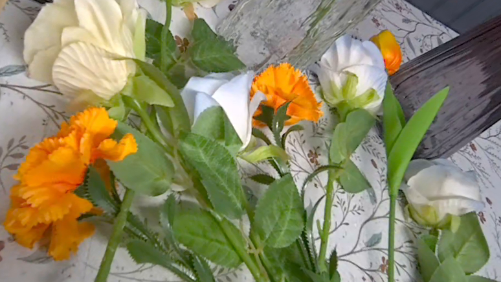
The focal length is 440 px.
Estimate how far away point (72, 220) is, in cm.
20.0
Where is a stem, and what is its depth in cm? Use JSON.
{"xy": [129, 194], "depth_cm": 23.3}
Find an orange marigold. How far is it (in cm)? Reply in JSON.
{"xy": [285, 83], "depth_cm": 32.8}
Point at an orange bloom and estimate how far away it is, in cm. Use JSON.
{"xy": [48, 208], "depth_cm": 19.1}
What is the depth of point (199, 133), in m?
0.248
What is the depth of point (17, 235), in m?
0.209
